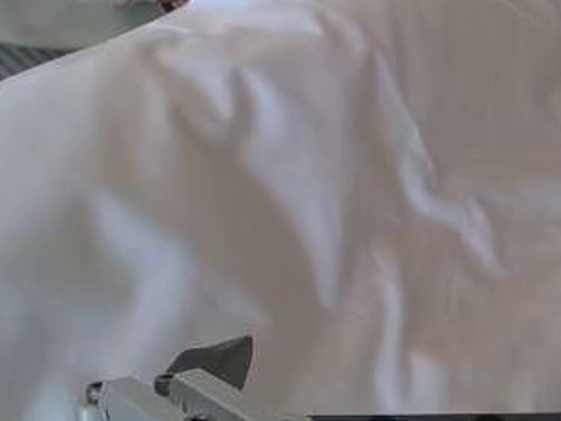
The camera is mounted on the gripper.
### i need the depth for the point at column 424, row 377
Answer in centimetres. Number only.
30.6

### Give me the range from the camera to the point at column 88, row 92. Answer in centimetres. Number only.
27.9

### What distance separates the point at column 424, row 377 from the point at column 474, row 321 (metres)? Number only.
0.049

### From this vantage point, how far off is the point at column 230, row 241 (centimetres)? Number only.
27.8

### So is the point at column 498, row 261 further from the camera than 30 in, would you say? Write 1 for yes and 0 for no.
0

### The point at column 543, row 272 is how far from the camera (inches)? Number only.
15.1

